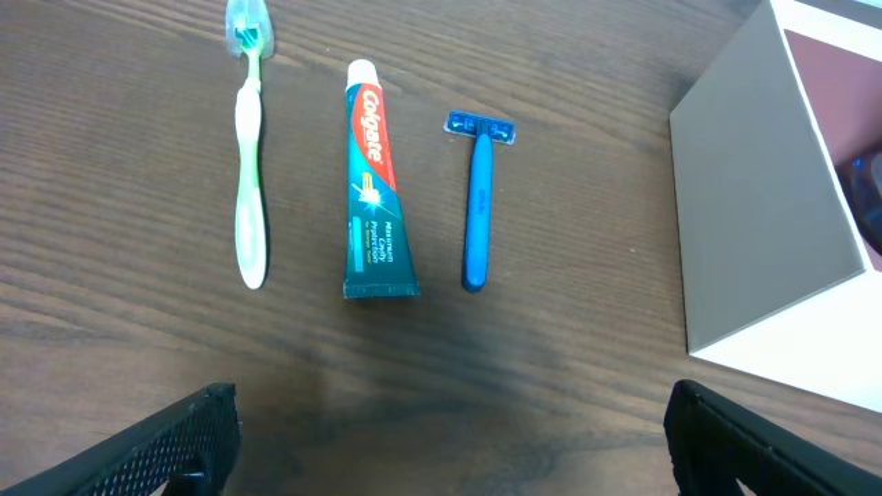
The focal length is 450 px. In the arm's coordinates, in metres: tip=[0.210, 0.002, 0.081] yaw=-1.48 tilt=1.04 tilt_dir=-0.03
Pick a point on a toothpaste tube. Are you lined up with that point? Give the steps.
Toothpaste tube: pixel (381, 276)
Going straight down, the gripper lands at: (389, 463)
Gap right in the image ≈ -0.010 m
Gap up in the image ≈ 0.076 m
Image right, in the arm's axes = (cos(yaw), sin(yaw)) = (cos(-1.48), sin(-1.48)) = (0.091, -0.996)
Image up, in the arm's axes = (-sin(yaw), cos(yaw)) = (0.996, 0.091)
Move = gap right · image right + gap up · image up = -0.010 · (0.091, -0.996) + 0.076 · (0.996, 0.091) = (0.075, 0.017) m
Target = tip + move = (0.210, 0.002) + (0.075, 0.017) = (0.285, 0.019) m
Distance to move = √(0.075² + 0.017²) = 0.077 m
Lined up (within 0.02 m)? 0.077 ≥ 0.02, so no
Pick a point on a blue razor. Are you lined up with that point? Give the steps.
Blue razor: pixel (488, 130)
Going straight down, the gripper lands at: (389, 463)
Gap right in the image ≈ 0.045 m
Gap up in the image ≈ 0.182 m
Image right, in the arm's axes = (cos(yaw), sin(yaw)) = (cos(-1.48), sin(-1.48)) = (0.091, -0.996)
Image up, in the arm's axes = (-sin(yaw), cos(yaw)) = (0.996, 0.091)
Move = gap right · image right + gap up · image up = 0.045 · (0.091, -0.996) + 0.182 · (0.996, 0.091) = (0.185, -0.028) m
Target = tip + move = (0.210, 0.002) + (0.185, -0.028) = (0.395, -0.026) m
Distance to move = √(0.185² + (-0.028)²) = 0.187 m
Lined up (within 0.02 m)? 0.187 ≥ 0.02, so no
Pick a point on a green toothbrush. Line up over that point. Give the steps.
Green toothbrush: pixel (250, 28)
Going straight down, the gripper lands at: (389, 463)
Gap right in the image ≈ -0.100 m
Gap up in the image ≈ 0.224 m
Image right, in the arm's axes = (cos(yaw), sin(yaw)) = (cos(-1.48), sin(-1.48)) = (0.091, -0.996)
Image up, in the arm's axes = (-sin(yaw), cos(yaw)) = (0.996, 0.091)
Move = gap right · image right + gap up · image up = -0.100 · (0.091, -0.996) + 0.224 · (0.996, 0.091) = (0.214, 0.120) m
Target = tip + move = (0.210, 0.002) + (0.214, 0.120) = (0.424, 0.122) m
Distance to move = √(0.214² + 0.120²) = 0.245 m
Already lined up (within 0.02 m)? 0.245 ≥ 0.02, so no
